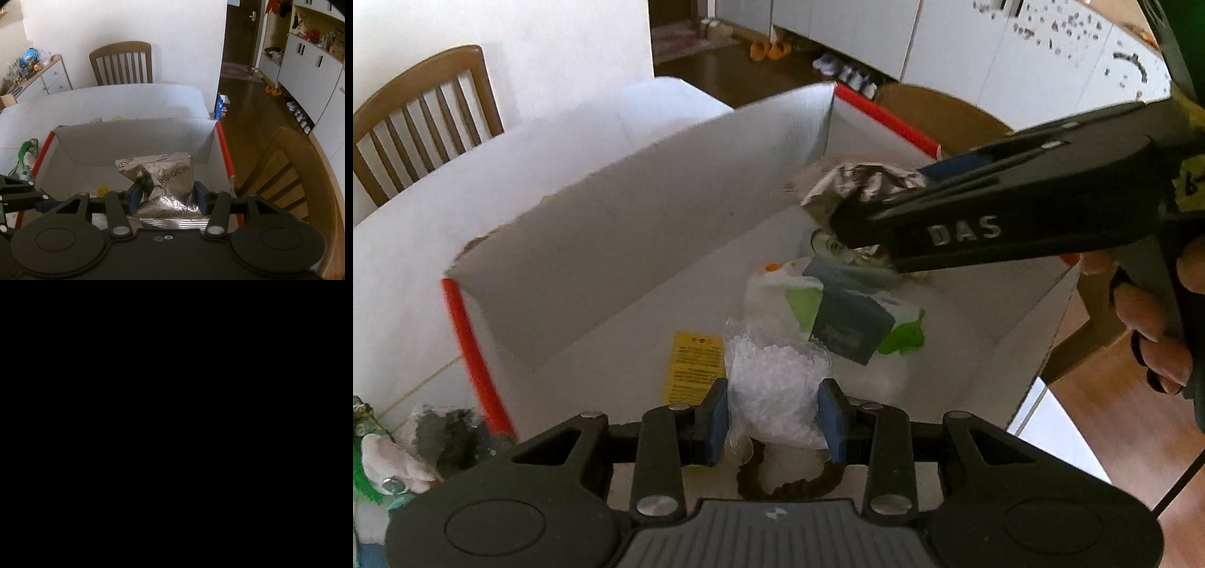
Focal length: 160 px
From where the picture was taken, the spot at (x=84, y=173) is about 0.282 m away.
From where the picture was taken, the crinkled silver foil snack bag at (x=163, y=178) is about 0.118 m away.
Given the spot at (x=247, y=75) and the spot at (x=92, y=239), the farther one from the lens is the spot at (x=247, y=75).
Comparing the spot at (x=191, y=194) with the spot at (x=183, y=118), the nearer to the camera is the spot at (x=191, y=194).
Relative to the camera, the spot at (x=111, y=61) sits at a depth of 0.973 m.
